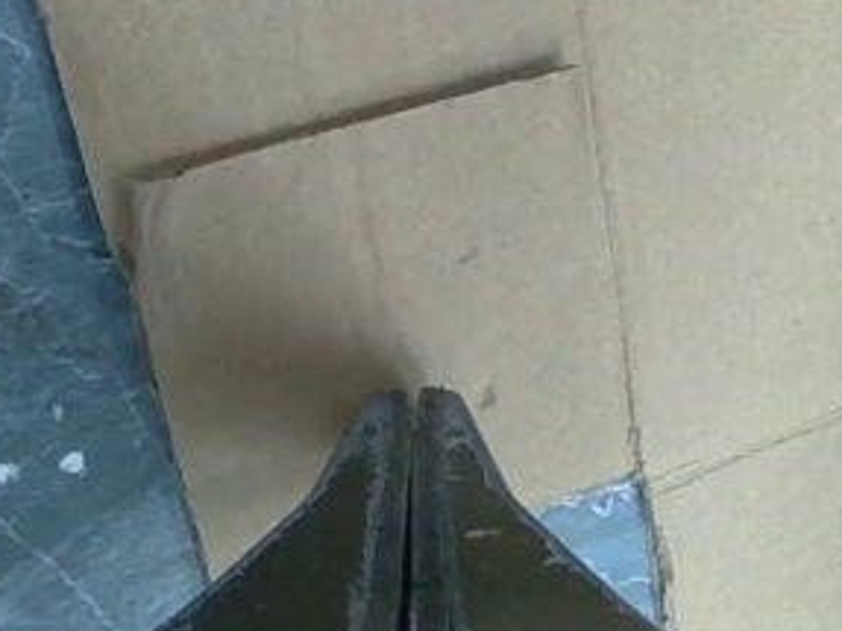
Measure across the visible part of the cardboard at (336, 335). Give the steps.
Real size ≈ 5.7 cm
Edge pixels: (157, 374), (610, 276)
Size in the image = √((610 − 157)² + (374 − 276)²) = 463 px
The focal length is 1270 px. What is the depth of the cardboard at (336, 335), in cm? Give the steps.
Depth = focal length × real size ÷ size in the image = 1270 × 5.7 ÷ 463 = 15.6 cm
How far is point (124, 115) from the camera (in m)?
0.133
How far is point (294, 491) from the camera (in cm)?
15.2
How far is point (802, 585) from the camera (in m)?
0.189
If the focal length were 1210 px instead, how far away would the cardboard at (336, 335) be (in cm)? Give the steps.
Depth = focal length × real size ÷ size in the image = 1210 × 5.7 ÷ 463 = 14.9 cm
